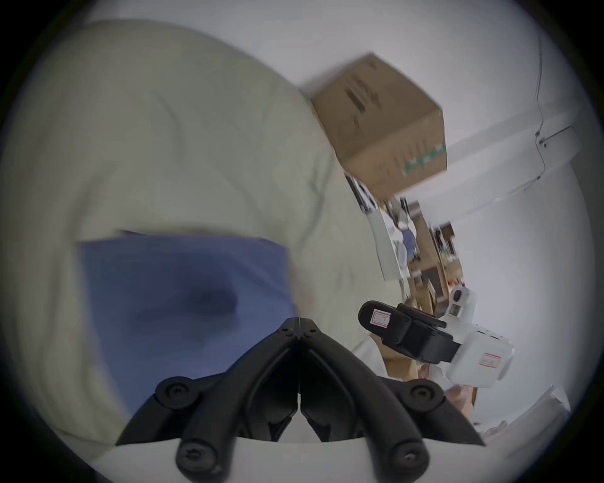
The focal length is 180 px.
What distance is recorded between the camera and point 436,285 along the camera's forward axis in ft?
5.401

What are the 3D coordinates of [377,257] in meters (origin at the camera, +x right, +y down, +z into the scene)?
(0.276, 0.055, 0.618)

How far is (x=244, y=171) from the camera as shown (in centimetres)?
26.7

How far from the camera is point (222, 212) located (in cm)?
21.5

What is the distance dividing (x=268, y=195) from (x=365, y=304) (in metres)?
0.225

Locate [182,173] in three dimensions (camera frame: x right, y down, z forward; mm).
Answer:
(-152, -88, 184)

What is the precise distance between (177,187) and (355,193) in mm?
632

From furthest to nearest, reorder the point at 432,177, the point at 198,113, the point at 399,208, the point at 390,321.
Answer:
the point at 399,208, the point at 432,177, the point at 198,113, the point at 390,321

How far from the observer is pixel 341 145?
2.321 ft

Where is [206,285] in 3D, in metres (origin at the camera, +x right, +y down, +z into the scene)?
(-0.094, 0.042, 0.155)

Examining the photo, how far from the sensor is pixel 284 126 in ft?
1.441

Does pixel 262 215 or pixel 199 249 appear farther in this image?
pixel 262 215

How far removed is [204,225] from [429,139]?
2.851ft

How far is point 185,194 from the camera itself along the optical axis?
0.181 metres

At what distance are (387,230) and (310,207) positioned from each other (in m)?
0.391

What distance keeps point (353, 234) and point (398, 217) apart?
753mm

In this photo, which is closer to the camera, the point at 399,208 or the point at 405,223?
the point at 405,223

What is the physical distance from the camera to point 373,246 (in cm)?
62.1

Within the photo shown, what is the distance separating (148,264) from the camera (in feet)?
0.389

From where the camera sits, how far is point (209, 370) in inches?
4.99

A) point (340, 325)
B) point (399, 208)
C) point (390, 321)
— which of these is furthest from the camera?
point (399, 208)

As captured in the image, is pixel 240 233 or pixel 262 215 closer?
pixel 240 233

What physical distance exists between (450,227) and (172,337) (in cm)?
326.0
